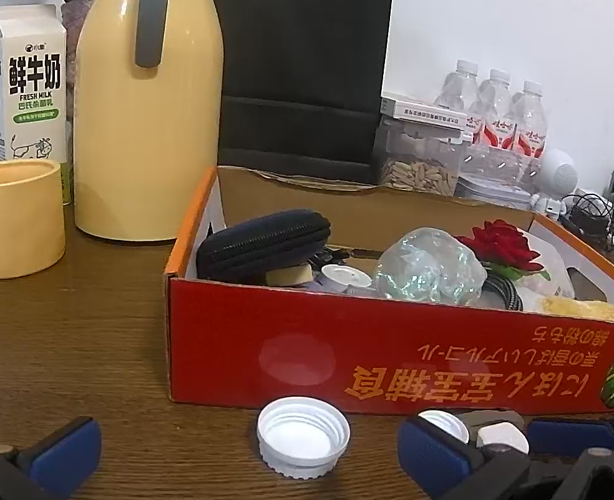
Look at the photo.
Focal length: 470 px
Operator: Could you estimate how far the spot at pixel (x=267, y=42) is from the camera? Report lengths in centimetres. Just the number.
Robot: 49.9
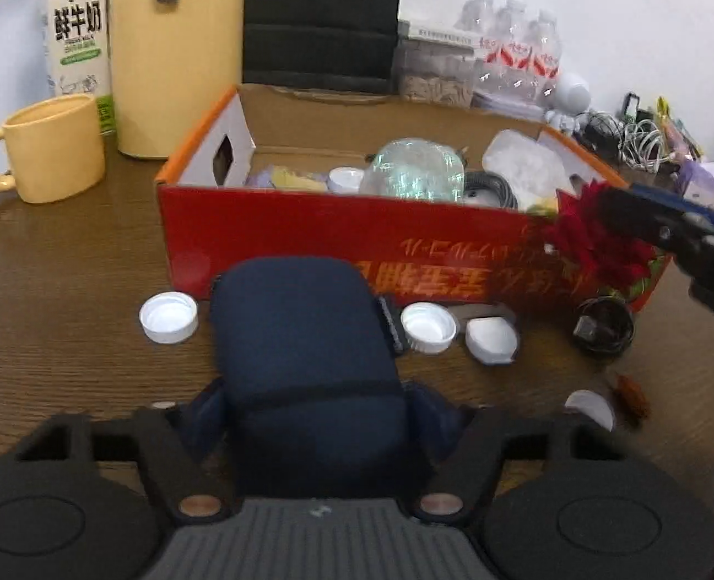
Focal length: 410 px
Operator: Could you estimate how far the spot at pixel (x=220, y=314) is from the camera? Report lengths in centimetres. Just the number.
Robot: 15.1
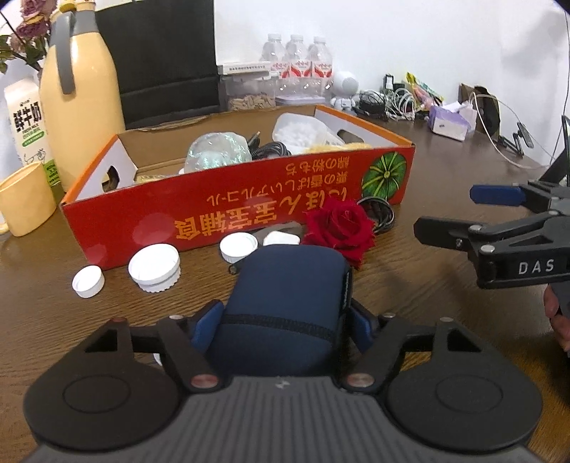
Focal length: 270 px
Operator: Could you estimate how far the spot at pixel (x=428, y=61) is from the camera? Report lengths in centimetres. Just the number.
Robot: 72.9
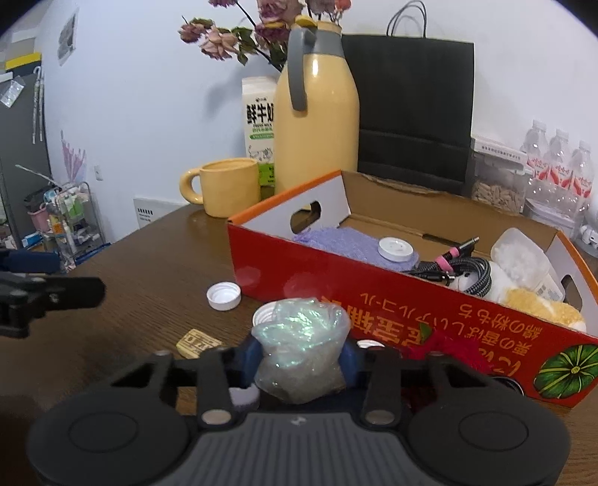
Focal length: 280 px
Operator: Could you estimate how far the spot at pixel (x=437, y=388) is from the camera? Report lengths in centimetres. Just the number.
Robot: 6.6
